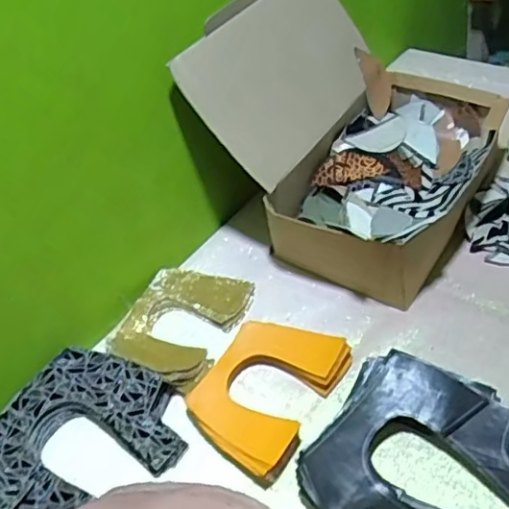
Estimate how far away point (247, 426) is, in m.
0.606
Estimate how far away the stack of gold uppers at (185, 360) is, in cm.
70.7
